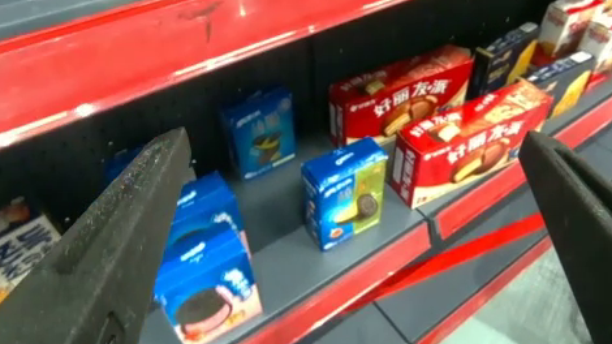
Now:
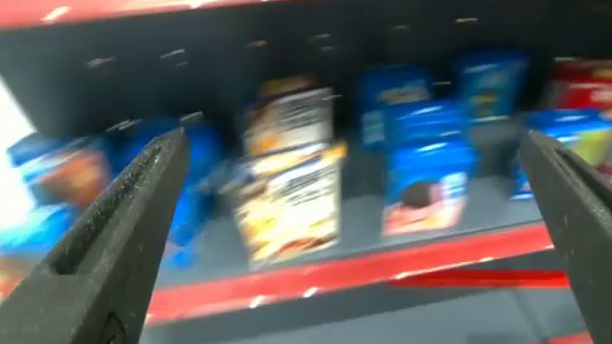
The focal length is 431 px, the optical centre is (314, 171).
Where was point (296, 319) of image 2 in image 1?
out of view
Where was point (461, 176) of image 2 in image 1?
[240, 269]
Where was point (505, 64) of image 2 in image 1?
[274, 106]
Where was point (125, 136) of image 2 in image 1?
out of view
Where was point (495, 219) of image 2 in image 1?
[306, 281]
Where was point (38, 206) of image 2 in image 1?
out of view
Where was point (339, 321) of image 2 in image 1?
out of view
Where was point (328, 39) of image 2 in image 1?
[56, 139]
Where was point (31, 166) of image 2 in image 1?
out of view
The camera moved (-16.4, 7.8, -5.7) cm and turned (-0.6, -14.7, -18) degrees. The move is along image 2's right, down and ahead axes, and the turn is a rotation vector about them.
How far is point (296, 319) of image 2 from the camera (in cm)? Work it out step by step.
Same point in image 1: out of view, so can't triangulate
Depth: about 88.4 cm
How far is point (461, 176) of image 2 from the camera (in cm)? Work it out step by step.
Same point in image 1: (240, 269)
Lens distortion: small
With the camera's turn undone = (240, 269) rotated by (0.6, 14.7, 18) degrees = (324, 253)
Disparity in x = 324 - 461 = -137 px
Pixels from centre = 324 - 314 = 10 px
Depth = (focal length * move right - pixels from centre * move ahead) / disparity = (431 * (-16.4) - 10 * (-5.7)) / (-137) = (-7068.4 - (-57)) / (-137) = -7011.4 / (-137) = 51.2 cm
